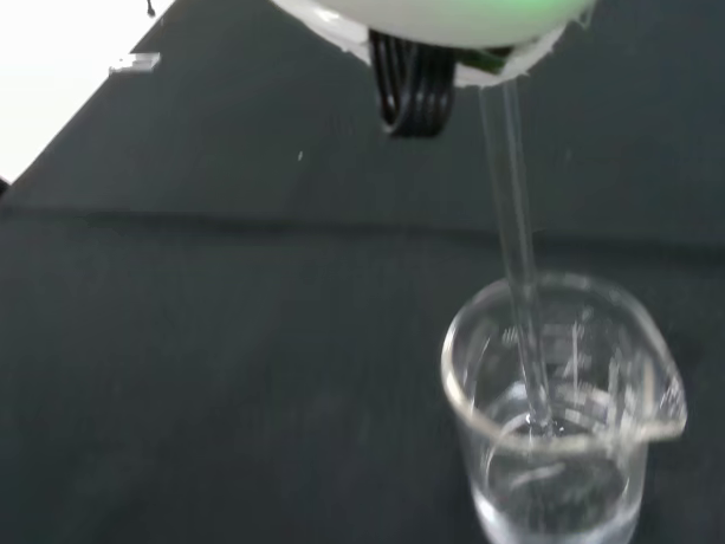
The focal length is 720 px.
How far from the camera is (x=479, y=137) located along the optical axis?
470mm

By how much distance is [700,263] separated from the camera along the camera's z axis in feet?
1.198

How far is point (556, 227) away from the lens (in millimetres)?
402

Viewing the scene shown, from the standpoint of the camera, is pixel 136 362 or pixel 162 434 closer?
pixel 162 434

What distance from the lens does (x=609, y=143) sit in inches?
17.33

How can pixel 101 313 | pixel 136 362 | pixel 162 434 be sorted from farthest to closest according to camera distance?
pixel 101 313
pixel 136 362
pixel 162 434

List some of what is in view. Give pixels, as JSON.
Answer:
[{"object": "thin clear glass rod", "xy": [517, 279]}]

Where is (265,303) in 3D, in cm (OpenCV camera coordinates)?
(-5.5, 1.8, 40.8)

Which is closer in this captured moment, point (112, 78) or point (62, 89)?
point (112, 78)

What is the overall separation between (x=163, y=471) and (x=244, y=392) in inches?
2.09

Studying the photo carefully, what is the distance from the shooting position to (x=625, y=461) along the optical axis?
9.79 inches

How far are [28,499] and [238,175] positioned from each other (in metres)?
0.241

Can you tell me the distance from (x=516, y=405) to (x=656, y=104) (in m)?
0.258

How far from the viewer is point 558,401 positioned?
0.954 feet

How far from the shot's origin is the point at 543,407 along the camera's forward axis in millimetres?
293

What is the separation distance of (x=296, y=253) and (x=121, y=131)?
22.4cm

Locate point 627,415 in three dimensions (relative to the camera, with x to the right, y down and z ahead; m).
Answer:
(0.090, 0.049, 0.249)

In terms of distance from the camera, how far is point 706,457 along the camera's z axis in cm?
29.8
